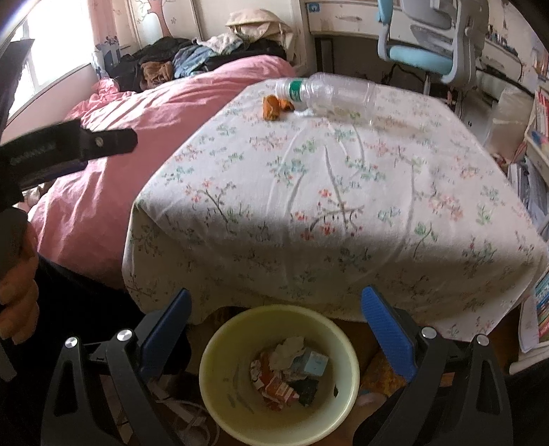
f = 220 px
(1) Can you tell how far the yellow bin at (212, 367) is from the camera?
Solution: 26.0 cm.
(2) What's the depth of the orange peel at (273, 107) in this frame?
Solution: 32.5 cm.
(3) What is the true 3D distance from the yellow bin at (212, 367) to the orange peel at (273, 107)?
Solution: 41.7 cm.
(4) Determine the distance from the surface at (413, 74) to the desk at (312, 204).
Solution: 162.0 cm.
